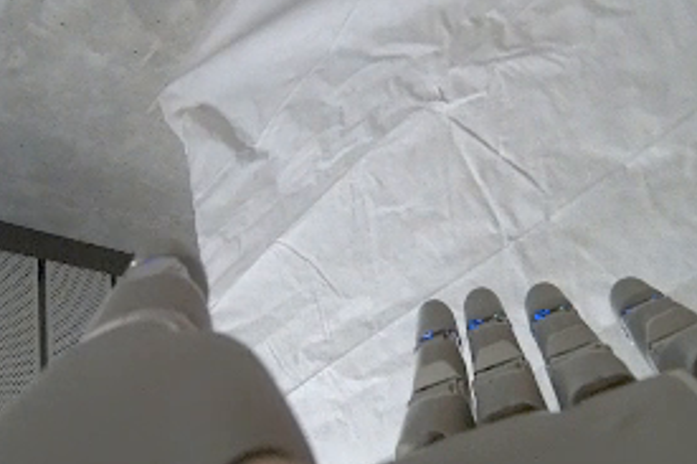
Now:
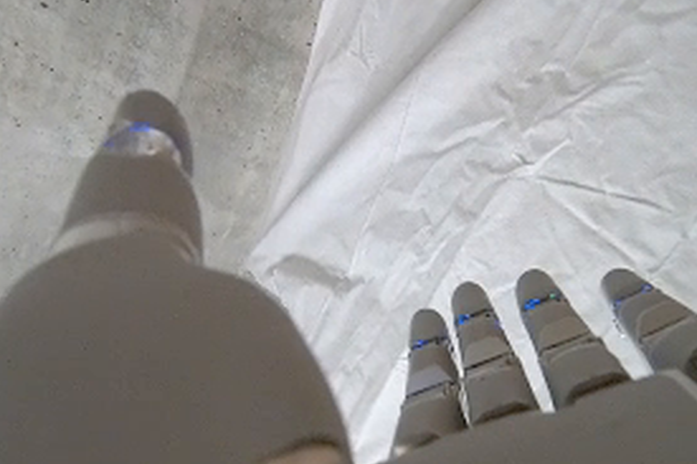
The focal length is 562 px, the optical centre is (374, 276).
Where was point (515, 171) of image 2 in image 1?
[431, 103]
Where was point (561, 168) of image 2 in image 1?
[470, 116]
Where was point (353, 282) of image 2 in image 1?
[257, 155]
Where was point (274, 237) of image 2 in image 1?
[194, 79]
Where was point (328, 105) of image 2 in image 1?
out of view
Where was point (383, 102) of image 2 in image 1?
out of view
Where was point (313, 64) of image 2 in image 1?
out of view
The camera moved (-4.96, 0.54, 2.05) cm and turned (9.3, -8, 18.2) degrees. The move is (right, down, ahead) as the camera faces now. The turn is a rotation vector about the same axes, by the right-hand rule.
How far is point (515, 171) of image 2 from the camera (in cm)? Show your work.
Same point in image 1: (431, 103)
Lens distortion: small, but non-square pixels can throw off triangulation
Depth ≈ 66.2 cm
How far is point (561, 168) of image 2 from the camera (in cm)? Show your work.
Same point in image 1: (470, 116)
Lens distortion: small, but non-square pixels can throw off triangulation
Depth ≈ 61.7 cm
